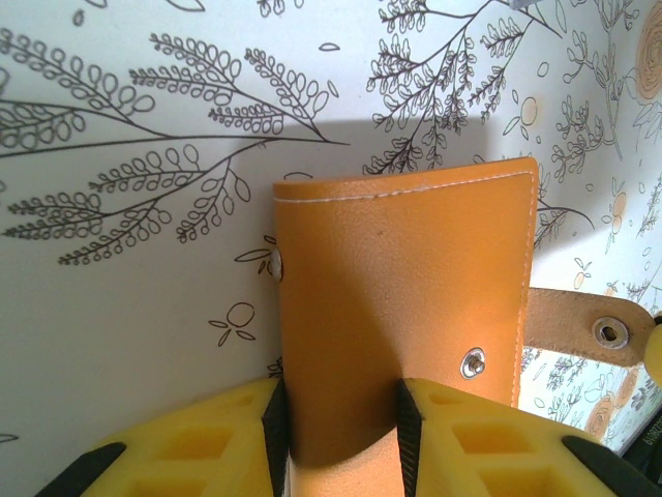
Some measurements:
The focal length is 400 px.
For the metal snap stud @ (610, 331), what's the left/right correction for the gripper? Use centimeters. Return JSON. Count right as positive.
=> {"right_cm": 7.8}
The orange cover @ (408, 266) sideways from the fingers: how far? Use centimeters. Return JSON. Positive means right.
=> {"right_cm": 1.4}
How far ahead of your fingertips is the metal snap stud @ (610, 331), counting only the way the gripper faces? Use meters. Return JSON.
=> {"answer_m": 0.024}
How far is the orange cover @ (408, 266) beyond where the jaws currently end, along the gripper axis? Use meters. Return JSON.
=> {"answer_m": 0.006}
